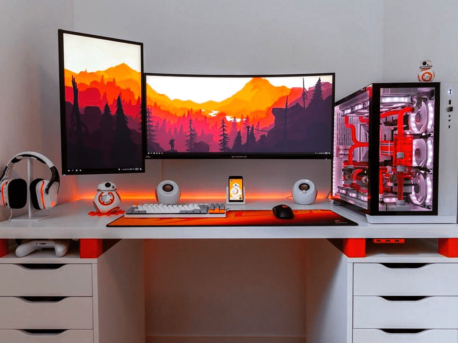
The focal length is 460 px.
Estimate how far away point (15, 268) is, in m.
1.40
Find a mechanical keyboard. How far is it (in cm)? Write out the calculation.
Location: (175, 210)
Opposite edges: (126, 211), (224, 210)
Size in pixels = sqrt((224 - 126)^2 + (211 - 210)^2) = 98 px
Physical size ≈ 33.6 cm
Distance = focal length * physical size / size in pixels = 460 * 33.6 / 98 = 157.7 cm
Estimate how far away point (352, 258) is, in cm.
141.1
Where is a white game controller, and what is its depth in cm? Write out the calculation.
Location: (42, 245)
Opposite edges: (16, 249), (69, 244)
Size in pixels = sqrt((69 - 16)^2 + (249 - 244)^2) = 53 px
Physical size ≈ 16.7 cm
Distance = focal length * physical size / size in pixels = 460 * 16.7 / 53 = 144.9 cm
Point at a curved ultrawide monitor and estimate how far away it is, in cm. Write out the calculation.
Location: (239, 116)
Opposite edges: (146, 116), (333, 116)
Size in pixels = 333 - 146 = 187 px
Physical size ≈ 75.9 cm
Distance = focal length * physical size / size in pixels = 460 * 75.9 / 187 = 186.7 cm
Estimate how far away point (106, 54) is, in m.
1.74
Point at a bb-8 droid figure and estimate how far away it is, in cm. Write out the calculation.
Location: (107, 198)
Opposite edges: (106, 181), (107, 213)
Size in pixels = sqrt((107 - 106)^2 + (213 - 181)^2) = 32 px
Physical size ≈ 11.2 cm
Distance = focal length * physical size / size in pixels = 460 * 11.2 / 32 = 161.0 cm
